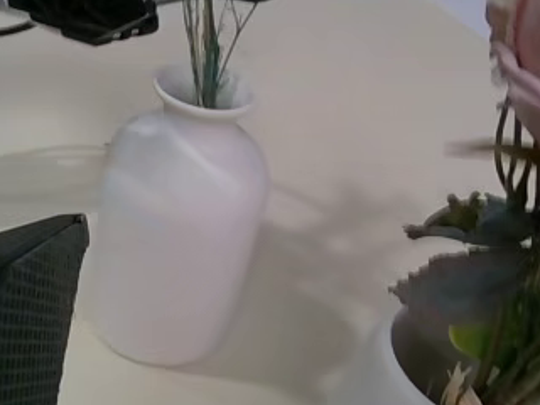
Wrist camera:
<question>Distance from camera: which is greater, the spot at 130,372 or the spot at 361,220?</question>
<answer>the spot at 361,220</answer>
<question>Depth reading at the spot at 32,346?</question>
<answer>around 7.8 cm</answer>
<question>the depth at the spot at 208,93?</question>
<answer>around 28.5 cm</answer>
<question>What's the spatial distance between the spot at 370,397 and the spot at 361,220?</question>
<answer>around 28.1 cm</answer>
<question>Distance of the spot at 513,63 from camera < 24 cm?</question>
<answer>yes</answer>
